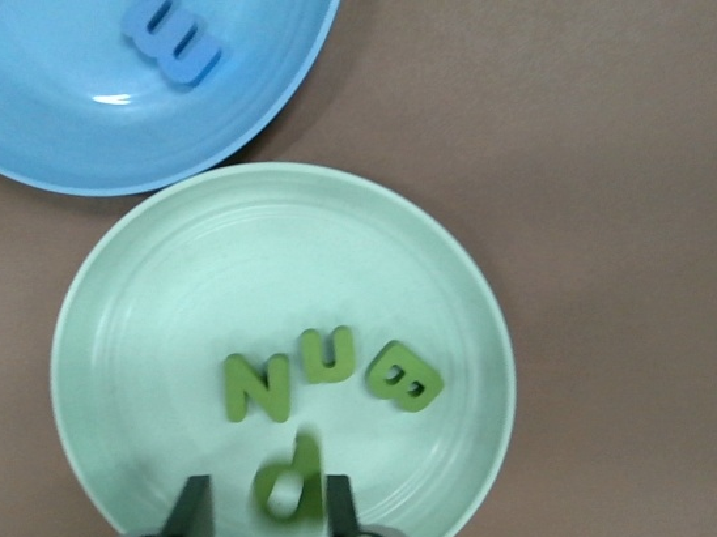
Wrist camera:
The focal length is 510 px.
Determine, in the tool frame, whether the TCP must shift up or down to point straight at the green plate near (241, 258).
up
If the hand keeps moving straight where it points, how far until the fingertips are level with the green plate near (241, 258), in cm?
about 7.1 cm
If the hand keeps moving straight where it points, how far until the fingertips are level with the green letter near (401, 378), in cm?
about 6.5 cm
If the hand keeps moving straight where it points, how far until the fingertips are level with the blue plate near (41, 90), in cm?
about 7.0 cm
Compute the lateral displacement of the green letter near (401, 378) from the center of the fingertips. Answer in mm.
56 mm right
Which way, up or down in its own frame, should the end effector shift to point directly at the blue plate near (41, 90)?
up
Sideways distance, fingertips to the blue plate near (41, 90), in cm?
10.0 cm left
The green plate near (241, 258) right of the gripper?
no
